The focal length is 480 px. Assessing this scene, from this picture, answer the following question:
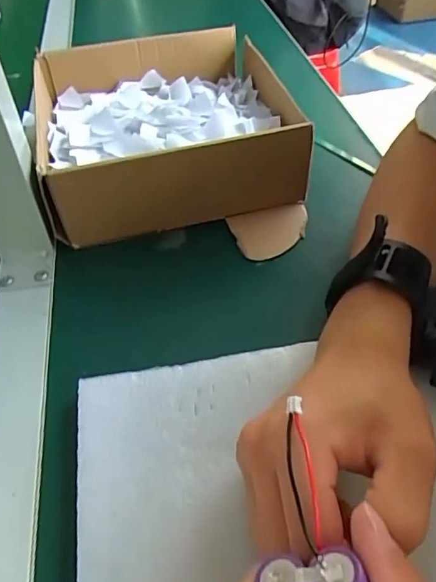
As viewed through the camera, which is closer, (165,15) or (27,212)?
(27,212)

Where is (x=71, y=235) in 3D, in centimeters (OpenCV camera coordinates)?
(-11.1, -4.2, 36.1)

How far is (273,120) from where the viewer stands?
408 millimetres

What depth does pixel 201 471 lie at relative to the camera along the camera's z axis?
251 millimetres

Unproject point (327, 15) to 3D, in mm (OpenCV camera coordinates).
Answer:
(281, -708, 1216)

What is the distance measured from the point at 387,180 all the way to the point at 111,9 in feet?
2.58

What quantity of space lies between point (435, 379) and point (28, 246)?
0.944 feet

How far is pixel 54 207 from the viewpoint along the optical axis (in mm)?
341

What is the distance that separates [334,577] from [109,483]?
127 millimetres

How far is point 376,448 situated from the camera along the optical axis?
191 mm

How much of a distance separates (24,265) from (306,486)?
26.7cm

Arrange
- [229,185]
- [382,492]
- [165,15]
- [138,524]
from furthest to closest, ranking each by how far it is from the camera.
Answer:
[165,15] → [229,185] → [138,524] → [382,492]

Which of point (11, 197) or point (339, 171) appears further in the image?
point (339, 171)

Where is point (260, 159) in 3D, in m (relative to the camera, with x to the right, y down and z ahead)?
(0.032, -0.097, 0.354)

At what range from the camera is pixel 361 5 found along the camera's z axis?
1254mm

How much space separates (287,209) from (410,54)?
2.33m

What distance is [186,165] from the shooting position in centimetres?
33.9

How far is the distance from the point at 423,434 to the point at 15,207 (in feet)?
0.94

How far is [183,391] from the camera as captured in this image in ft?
0.92

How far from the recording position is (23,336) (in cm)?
32.2

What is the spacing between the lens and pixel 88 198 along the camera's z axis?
0.34 meters

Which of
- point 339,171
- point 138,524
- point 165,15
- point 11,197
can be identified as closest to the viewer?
point 138,524
